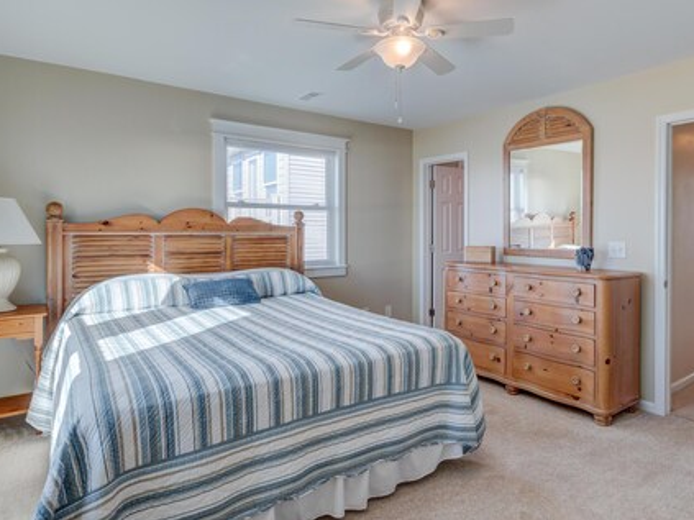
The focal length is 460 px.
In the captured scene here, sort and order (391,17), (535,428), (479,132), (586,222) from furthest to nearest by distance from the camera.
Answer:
(479,132), (586,222), (535,428), (391,17)

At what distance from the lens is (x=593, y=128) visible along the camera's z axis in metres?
3.58

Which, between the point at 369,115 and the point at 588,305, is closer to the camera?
the point at 588,305

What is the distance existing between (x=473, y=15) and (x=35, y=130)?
3175 millimetres

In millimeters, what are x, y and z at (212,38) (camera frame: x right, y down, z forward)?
(-841, -1411, 2959)

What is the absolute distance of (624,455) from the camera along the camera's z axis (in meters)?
2.65

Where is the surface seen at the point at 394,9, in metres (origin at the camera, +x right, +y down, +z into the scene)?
(0.23, -1.17, 2.10)

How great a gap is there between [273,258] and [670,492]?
11.2 ft

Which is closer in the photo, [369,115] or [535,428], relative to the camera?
[535,428]

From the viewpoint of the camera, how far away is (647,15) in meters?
2.38

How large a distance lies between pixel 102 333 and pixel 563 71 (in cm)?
353

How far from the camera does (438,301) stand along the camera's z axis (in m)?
5.57

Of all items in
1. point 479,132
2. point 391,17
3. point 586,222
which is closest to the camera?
point 391,17

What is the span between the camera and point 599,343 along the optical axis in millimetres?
3058

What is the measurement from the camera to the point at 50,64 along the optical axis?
356 cm

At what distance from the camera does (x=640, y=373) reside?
131 inches

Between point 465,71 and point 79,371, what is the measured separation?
3.04m

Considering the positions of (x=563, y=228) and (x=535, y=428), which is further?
(x=563, y=228)

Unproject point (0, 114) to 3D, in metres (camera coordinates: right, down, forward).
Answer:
(-2.42, -1.04, 3.43)

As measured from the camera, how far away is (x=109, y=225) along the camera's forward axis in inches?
146

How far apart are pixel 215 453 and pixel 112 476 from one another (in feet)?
1.15

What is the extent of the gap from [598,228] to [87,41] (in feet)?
12.9

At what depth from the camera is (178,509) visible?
1757 mm
